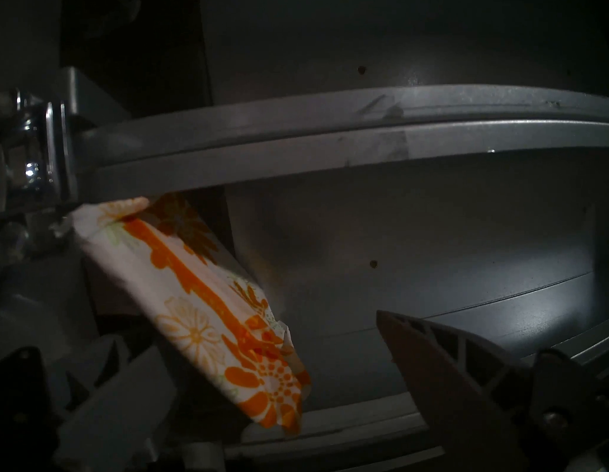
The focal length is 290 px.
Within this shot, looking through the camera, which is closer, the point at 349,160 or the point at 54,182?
the point at 54,182

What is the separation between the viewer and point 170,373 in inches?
3.44

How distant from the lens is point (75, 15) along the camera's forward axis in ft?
0.25

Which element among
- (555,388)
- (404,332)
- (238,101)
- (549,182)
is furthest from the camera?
(549,182)

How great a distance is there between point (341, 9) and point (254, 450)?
0.24m

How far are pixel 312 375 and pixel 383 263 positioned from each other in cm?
8.8

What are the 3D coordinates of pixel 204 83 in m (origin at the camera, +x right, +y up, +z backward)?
(-0.059, 0.091, -0.161)

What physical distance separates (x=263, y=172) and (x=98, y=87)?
7.0 cm

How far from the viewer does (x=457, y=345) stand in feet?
0.25

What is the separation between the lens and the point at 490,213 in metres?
0.19

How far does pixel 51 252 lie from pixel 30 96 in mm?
49

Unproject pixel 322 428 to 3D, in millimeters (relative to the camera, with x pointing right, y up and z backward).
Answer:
(8, -76, -107)

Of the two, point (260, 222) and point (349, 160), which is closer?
point (349, 160)

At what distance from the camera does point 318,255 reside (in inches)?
7.16

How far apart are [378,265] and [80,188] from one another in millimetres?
163

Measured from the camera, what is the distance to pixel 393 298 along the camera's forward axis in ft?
0.63

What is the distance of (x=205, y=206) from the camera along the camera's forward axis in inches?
6.67

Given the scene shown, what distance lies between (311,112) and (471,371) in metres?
0.09

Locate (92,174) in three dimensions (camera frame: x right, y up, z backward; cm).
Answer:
(-6.7, 2.0, -8.2)

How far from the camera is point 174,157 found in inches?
3.44

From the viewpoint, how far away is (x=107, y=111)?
9.7 centimetres

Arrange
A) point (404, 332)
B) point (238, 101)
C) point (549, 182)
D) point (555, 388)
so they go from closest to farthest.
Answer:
1. point (555, 388)
2. point (404, 332)
3. point (238, 101)
4. point (549, 182)

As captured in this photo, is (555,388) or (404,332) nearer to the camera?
(555,388)
